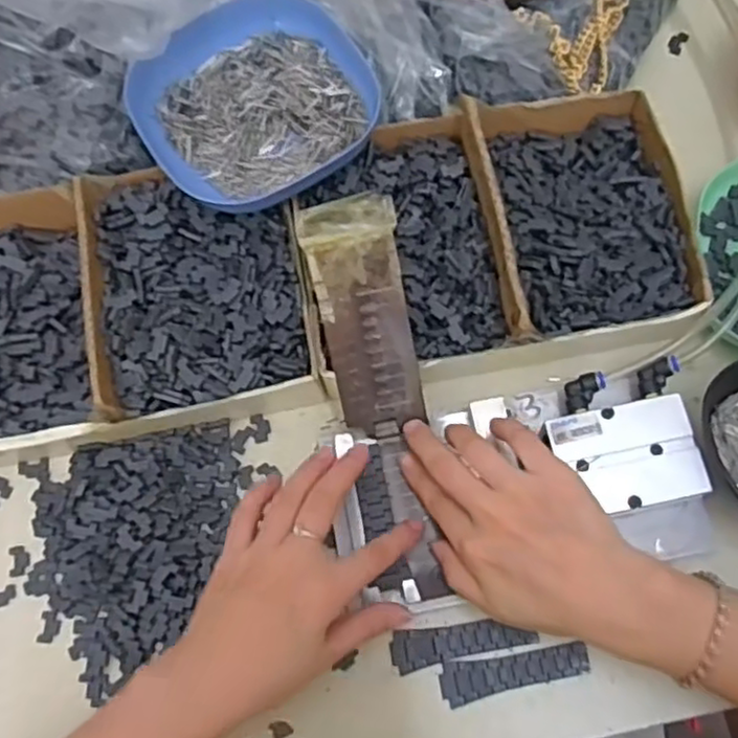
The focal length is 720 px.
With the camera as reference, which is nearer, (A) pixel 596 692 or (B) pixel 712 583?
(B) pixel 712 583

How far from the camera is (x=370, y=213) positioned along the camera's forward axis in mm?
408

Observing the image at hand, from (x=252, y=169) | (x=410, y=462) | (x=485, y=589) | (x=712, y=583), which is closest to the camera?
(x=712, y=583)

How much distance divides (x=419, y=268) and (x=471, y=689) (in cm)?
25.4

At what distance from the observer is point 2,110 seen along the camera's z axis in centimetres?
50.2

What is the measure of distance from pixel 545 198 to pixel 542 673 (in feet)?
1.006

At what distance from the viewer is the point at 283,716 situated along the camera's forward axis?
400mm

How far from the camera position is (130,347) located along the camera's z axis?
43.4cm

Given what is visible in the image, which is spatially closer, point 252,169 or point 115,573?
point 115,573

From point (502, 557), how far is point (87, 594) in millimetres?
244

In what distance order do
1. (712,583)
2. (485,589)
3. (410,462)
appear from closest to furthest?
(712,583)
(485,589)
(410,462)

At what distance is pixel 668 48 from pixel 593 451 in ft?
1.097

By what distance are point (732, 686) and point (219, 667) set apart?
0.265 metres

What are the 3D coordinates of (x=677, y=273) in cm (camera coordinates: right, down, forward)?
(19.5, -5.8, 44.4)

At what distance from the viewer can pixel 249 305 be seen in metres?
0.458

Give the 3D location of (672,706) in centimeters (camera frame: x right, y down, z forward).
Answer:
(16.7, 18.5, 36.7)

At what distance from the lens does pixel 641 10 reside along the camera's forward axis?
0.519 metres

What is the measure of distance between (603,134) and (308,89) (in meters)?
0.198

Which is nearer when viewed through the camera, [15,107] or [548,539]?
[548,539]

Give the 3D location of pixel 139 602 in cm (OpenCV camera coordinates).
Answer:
(-13.2, 13.7, 41.8)

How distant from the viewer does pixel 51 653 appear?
42.1cm

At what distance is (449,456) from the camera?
384 millimetres

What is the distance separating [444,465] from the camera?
15.12 inches
